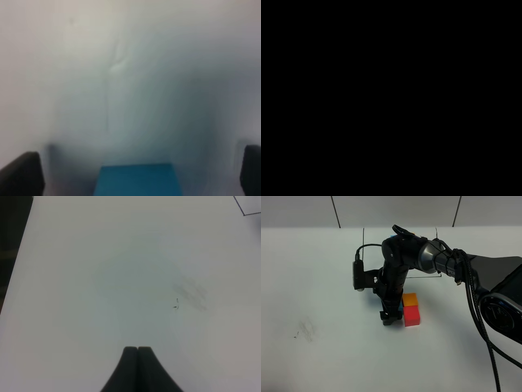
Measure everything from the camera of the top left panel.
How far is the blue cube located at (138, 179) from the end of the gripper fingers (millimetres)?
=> 10
